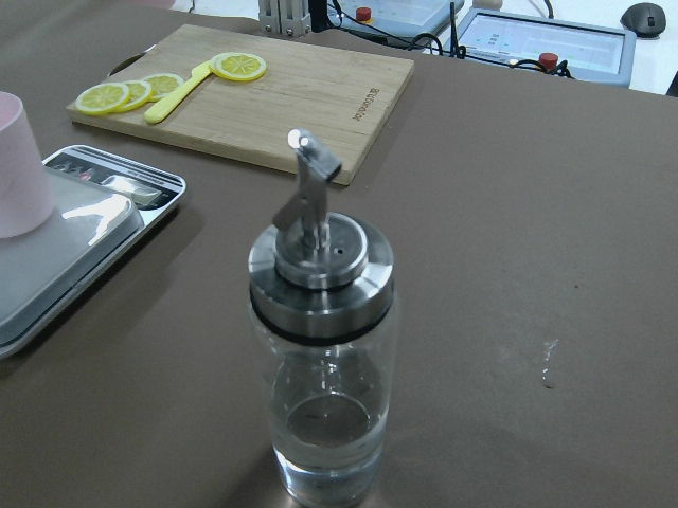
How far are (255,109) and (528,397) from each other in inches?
15.20

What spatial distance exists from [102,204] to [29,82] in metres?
0.339

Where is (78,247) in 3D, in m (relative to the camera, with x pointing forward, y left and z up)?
(0.354, 0.189, 0.004)

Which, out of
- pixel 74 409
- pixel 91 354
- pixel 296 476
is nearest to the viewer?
pixel 296 476

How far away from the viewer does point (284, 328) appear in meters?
0.164

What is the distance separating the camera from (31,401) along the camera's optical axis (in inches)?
12.26

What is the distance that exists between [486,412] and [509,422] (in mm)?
14

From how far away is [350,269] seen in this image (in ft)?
0.526

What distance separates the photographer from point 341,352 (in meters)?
0.169

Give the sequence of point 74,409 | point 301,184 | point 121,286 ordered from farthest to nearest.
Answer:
point 121,286, point 74,409, point 301,184

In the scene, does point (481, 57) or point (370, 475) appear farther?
point (481, 57)

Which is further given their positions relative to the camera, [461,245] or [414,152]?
[414,152]

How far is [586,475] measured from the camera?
0.914 feet

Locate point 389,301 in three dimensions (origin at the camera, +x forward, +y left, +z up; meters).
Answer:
(0.173, -0.017, -0.017)

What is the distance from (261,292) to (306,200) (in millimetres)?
35

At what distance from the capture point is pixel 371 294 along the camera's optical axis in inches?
6.36

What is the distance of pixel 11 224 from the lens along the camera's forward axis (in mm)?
346

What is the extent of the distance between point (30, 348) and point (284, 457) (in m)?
0.216

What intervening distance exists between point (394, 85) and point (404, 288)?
0.938 ft

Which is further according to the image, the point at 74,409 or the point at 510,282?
the point at 510,282

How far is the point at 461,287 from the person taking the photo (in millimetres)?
375

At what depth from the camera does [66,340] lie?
34.3 centimetres

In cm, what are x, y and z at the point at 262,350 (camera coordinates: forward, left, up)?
(18.2, 2.9, -3.7)
